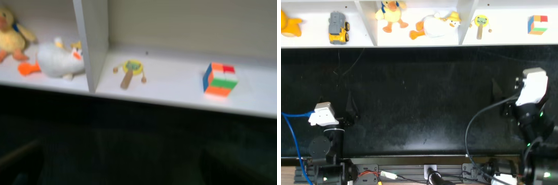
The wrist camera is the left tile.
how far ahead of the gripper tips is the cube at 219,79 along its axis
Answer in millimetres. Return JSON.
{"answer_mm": 256}
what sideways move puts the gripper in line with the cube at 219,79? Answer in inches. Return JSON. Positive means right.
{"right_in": 7.8}
